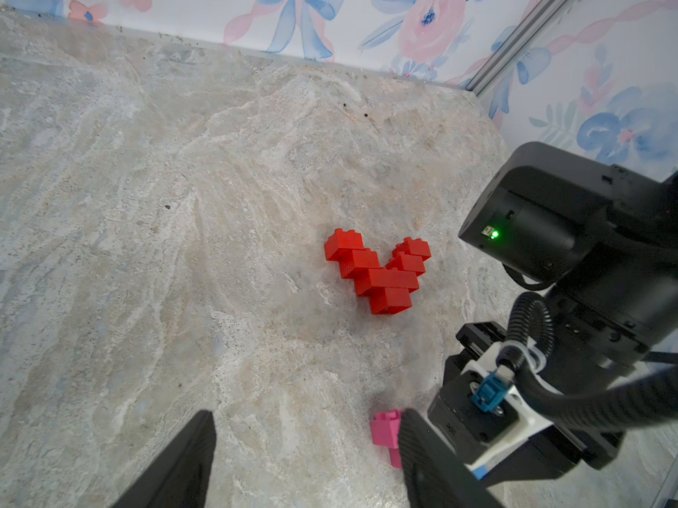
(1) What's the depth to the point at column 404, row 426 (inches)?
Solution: 3.6 inches
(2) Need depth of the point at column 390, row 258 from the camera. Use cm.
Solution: 35.2 centimetres
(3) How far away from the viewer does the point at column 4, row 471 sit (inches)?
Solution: 5.8 inches
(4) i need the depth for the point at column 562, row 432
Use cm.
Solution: 19.9 centimetres
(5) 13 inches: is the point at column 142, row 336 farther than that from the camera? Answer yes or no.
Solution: no
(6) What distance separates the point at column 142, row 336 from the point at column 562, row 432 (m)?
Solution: 0.301 metres
